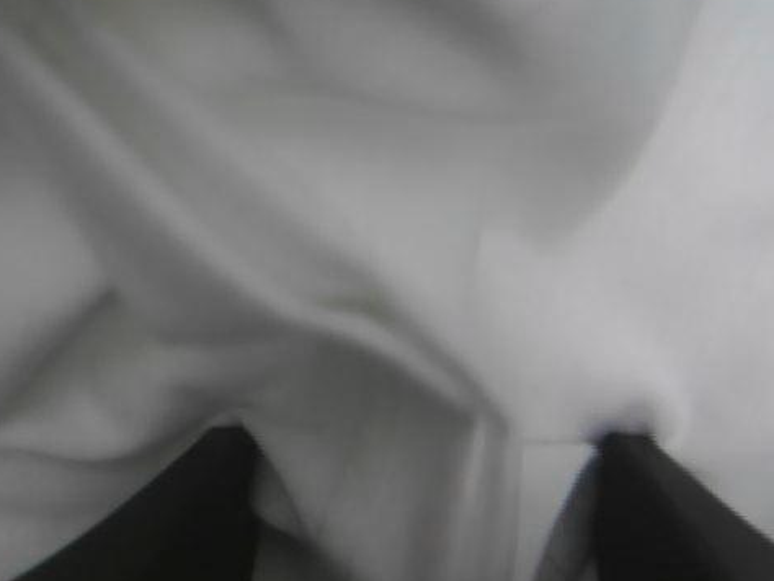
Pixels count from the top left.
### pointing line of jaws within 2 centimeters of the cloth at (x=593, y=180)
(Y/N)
N

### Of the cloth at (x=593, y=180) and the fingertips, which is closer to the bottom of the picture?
the fingertips

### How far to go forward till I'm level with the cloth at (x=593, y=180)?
approximately 1.1 centimeters

